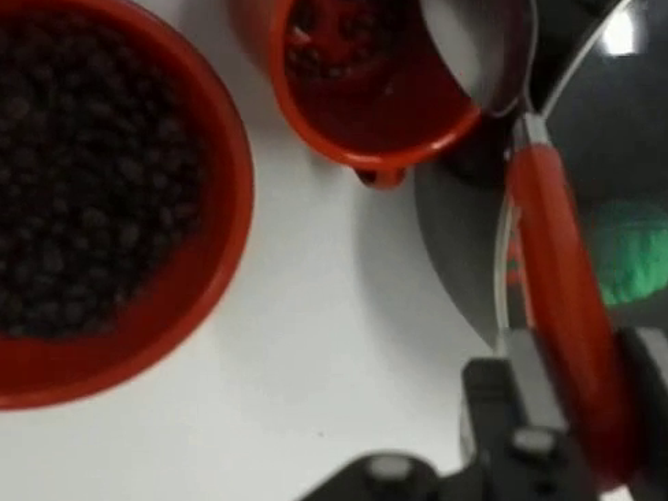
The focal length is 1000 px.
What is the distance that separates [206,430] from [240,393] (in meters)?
0.03

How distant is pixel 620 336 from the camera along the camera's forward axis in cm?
16.2

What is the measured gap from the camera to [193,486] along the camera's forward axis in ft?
1.64

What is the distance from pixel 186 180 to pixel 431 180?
0.10 metres

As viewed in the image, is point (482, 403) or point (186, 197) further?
point (186, 197)

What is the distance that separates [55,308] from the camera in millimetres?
394

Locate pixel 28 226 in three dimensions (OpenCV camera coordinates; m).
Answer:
(-0.116, -0.009, 0.391)

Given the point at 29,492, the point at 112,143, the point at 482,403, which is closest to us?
the point at 482,403

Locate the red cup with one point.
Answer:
[375,103]

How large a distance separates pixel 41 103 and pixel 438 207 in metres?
0.16

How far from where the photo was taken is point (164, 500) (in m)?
0.50

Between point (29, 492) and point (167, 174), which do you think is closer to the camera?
point (167, 174)

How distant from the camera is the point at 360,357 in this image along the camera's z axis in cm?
49.8

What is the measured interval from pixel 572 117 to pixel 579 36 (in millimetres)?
29

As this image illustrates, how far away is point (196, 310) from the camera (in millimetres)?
383

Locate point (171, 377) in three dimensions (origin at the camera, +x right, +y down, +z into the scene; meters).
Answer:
(-0.074, 0.058, 0.465)

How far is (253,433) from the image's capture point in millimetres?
496

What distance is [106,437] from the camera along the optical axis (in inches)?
18.43
